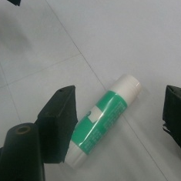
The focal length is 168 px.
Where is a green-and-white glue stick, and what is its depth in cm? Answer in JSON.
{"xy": [103, 118], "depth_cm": 14.3}
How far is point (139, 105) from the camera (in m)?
0.175
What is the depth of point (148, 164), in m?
0.147
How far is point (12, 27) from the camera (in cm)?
23.0
